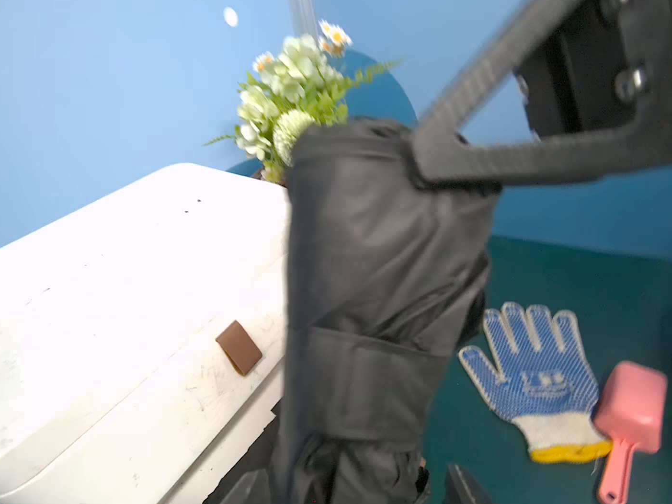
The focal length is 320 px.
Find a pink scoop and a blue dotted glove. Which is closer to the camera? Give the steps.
Pink scoop: pixel (628, 419), depth ≈ 30.1 cm
Blue dotted glove: pixel (535, 374), depth ≈ 37.6 cm
Depths: 30.1 < 37.6
Answer: pink scoop
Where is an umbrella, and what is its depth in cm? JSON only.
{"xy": [375, 291], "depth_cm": 9.5}
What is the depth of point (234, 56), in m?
0.55
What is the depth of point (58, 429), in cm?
15.0
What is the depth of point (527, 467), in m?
0.31
